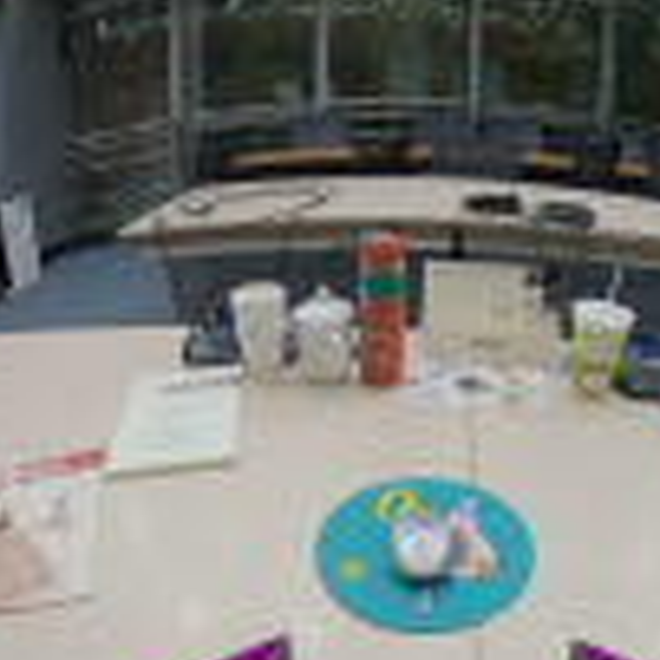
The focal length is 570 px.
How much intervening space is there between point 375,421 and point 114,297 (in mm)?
3218

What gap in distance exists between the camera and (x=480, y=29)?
4737 mm

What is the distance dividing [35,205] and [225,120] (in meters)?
1.897

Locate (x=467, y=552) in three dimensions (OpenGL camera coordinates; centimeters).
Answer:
(13.3, -21.8, -52.4)

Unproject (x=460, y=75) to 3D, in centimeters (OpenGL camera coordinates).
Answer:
(110.3, 244.9, -492.1)

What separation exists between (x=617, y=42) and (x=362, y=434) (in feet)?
18.292

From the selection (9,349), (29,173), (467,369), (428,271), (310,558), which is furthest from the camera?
(29,173)

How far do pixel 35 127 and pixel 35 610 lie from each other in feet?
16.889

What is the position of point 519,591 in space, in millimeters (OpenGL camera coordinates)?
(172, -240, -470)

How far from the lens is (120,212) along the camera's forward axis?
5.407 meters

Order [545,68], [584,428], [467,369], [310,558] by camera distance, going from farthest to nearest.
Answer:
[545,68]
[467,369]
[584,428]
[310,558]

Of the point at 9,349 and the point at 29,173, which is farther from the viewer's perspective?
the point at 29,173

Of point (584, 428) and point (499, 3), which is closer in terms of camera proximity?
point (584, 428)

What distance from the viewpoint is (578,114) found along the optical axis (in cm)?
491.1

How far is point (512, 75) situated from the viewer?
4.896 m

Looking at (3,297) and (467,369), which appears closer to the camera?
(467,369)

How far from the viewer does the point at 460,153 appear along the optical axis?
286.7cm

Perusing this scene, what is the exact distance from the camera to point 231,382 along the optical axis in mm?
874

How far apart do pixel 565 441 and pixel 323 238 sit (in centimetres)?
142.5

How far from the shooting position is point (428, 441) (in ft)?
2.345

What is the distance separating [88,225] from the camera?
547.8 centimetres

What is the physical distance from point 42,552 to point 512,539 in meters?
0.525

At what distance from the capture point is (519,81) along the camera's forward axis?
4.915 m
